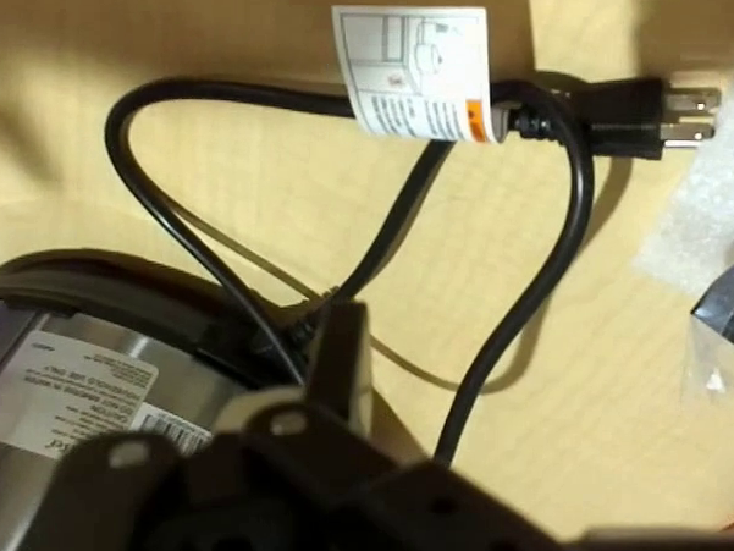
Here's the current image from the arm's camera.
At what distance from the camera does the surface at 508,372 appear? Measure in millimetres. 421 millimetres
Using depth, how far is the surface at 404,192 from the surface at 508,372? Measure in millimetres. 119 millimetres
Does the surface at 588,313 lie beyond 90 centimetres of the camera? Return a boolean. False
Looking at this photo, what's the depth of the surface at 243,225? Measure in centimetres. 40.4 centimetres
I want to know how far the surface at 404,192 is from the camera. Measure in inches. 13.7 inches
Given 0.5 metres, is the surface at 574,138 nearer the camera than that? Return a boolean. True
